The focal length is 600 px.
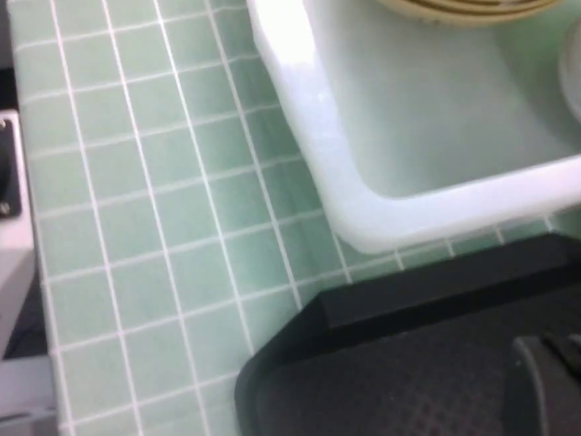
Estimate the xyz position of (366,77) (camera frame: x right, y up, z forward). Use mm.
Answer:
(60, 113, 478)

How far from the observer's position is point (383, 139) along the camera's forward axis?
459 millimetres

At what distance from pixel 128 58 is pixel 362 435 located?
1.091 ft

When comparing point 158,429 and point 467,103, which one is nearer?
point 158,429

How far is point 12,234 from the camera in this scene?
0.45 meters

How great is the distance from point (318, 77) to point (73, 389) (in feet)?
0.83

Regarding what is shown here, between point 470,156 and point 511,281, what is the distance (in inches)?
4.23

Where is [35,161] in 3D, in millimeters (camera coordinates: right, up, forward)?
(-184, 41, 454)

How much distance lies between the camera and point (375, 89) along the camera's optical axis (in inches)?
18.68

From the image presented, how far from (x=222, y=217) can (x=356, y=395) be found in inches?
6.15

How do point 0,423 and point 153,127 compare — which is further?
point 0,423

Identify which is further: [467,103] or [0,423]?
[0,423]

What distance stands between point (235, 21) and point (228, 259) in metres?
0.20

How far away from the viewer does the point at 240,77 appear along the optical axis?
1.584ft

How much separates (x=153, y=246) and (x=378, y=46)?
239 mm

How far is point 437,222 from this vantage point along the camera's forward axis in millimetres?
288

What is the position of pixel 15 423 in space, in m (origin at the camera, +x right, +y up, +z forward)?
(-0.296, -0.222, 0.675)

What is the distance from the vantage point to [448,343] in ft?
1.33

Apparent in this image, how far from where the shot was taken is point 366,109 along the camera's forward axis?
0.47 meters

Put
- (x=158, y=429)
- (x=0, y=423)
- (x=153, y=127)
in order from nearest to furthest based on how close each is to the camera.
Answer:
(x=158, y=429)
(x=153, y=127)
(x=0, y=423)

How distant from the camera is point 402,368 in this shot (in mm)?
400

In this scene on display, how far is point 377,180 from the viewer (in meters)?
0.45

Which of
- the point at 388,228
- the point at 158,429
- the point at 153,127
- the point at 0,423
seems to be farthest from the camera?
the point at 0,423
